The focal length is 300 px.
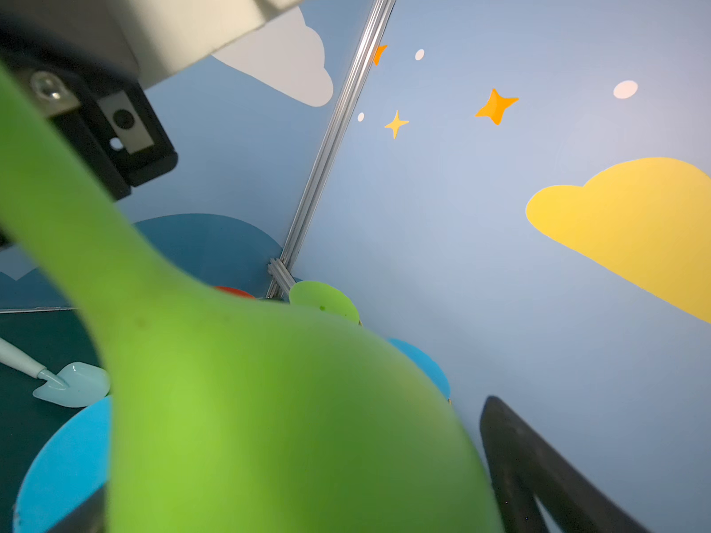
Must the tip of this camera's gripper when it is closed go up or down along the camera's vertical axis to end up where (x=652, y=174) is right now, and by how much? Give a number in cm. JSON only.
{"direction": "up", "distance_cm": 14.7}

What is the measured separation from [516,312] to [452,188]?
0.218m

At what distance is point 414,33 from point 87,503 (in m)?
0.763

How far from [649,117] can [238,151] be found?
68.7 centimetres

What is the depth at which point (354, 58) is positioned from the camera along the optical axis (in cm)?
68.9

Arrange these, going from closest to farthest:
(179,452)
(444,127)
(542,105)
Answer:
(179,452) → (542,105) → (444,127)

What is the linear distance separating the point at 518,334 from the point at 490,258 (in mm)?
113

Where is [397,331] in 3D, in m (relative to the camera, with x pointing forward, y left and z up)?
(0.616, -0.082, -0.119)

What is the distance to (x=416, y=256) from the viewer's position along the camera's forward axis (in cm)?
58.8

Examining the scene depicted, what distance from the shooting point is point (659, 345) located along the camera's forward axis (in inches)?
14.59

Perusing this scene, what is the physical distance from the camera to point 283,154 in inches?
28.35

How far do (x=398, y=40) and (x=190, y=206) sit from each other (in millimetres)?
581

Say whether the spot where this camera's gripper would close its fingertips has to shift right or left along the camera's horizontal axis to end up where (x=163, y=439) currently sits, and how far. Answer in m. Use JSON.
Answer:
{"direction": "left", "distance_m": 0.024}

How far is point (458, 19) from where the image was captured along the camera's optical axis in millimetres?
535

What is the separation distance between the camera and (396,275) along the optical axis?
2.028ft

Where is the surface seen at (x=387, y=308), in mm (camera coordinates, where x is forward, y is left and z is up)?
(634, -64, -78)

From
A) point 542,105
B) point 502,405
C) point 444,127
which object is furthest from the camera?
point 444,127

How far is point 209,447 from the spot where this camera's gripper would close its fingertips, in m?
0.055

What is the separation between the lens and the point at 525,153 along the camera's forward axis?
460 millimetres

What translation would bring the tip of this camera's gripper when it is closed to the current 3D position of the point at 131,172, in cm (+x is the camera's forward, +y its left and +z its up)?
(0.2, 7.2, 7.5)

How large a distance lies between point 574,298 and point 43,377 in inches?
30.77

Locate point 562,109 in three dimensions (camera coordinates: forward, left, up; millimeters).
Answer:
(429, -292, 209)

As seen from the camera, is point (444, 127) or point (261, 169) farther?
point (261, 169)

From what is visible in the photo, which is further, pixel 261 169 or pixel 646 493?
pixel 261 169

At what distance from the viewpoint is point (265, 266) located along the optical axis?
863mm

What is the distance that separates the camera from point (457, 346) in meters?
0.531

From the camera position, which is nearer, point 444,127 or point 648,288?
point 648,288
